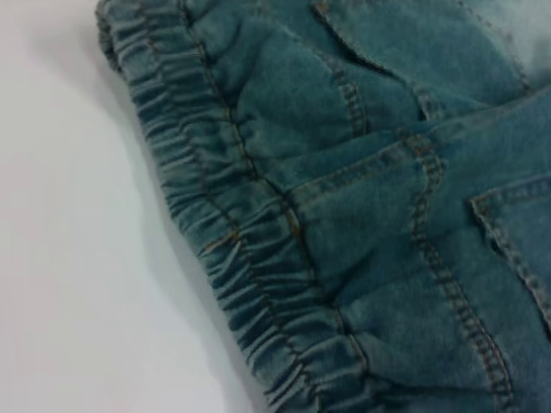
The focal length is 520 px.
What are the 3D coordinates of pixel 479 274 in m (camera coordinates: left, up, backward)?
(-0.096, -0.030, -0.242)

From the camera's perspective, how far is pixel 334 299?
8.34 inches

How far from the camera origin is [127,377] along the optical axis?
186mm

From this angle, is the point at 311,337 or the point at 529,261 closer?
the point at 311,337

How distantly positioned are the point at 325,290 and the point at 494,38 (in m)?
0.228

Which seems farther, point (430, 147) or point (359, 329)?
point (430, 147)

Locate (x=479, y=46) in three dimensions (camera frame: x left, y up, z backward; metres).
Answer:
(-0.131, 0.102, -0.331)

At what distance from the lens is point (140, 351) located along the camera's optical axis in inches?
7.52

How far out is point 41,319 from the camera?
0.187m

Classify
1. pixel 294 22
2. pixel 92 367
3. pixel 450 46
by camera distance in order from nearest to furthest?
1. pixel 92 367
2. pixel 294 22
3. pixel 450 46

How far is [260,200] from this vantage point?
0.216 metres

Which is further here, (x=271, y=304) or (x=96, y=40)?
(x=96, y=40)

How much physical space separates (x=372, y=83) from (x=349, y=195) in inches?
2.88

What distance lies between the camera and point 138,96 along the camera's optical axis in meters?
0.229

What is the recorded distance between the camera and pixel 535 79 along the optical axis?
0.337 metres

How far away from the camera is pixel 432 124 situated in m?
0.262

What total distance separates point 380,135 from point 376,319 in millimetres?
86

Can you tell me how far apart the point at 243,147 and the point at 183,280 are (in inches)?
2.49

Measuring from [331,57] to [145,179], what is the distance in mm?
111

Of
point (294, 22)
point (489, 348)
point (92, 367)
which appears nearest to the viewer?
point (92, 367)

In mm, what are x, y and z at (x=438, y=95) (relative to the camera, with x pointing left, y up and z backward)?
(-91, 62, -285)

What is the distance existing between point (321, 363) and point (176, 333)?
0.055 m

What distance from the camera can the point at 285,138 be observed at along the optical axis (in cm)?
23.6
